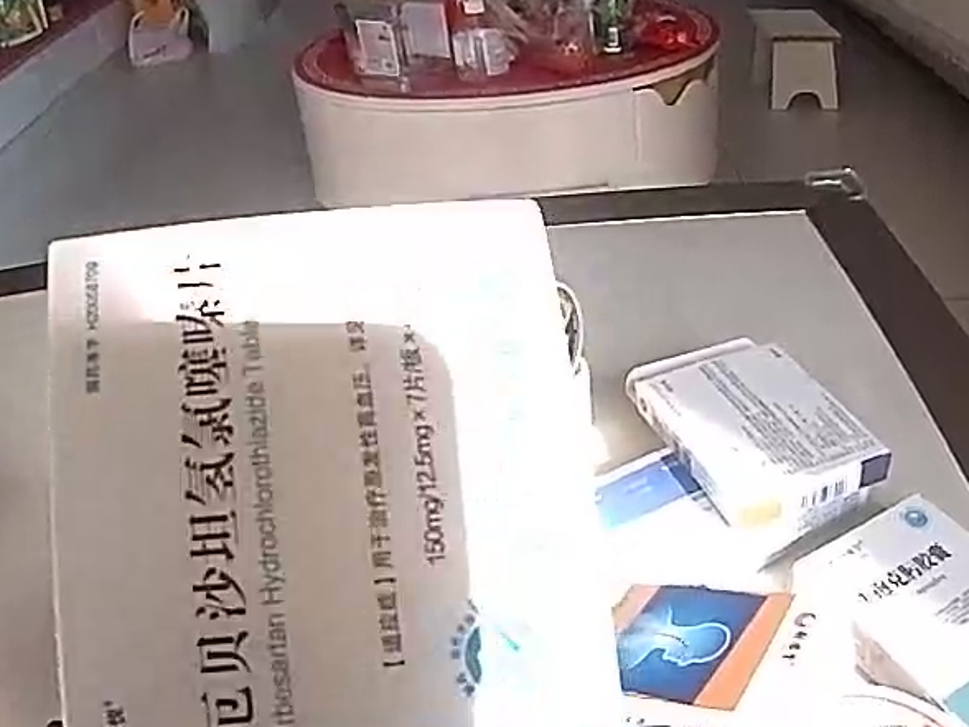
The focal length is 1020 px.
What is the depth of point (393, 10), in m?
1.438
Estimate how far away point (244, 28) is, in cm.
350.1
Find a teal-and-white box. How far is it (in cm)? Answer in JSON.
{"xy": [341, 688], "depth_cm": 10.3}
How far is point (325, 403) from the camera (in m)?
0.113
